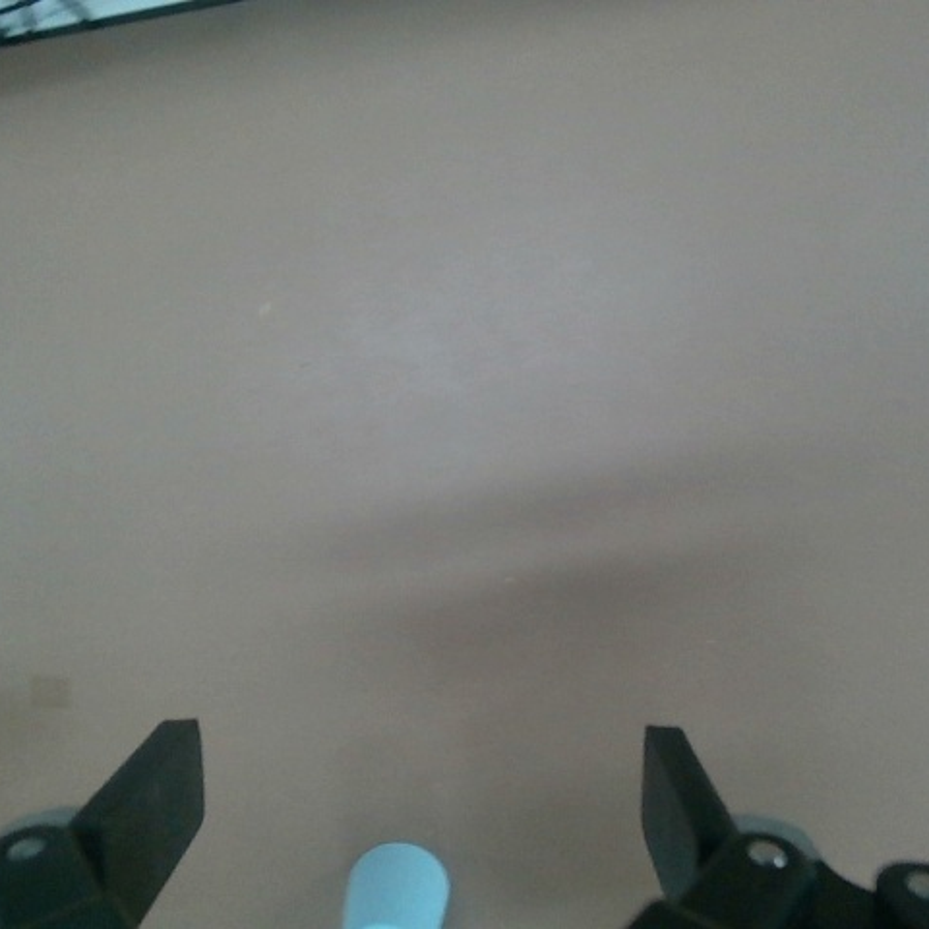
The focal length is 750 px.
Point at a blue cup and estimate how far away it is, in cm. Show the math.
Pixel: (393, 891)
Opposite edges: (347, 885), (449, 885)
Apparent span = 449 − 347 = 102 px
Real span ≈ 7.5 cm
Depth = focal length × real span / apparent span = 750 × 7.5 / 102 = 55.1 cm
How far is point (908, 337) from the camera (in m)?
0.526
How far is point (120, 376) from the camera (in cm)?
53.6
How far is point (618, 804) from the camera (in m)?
0.556
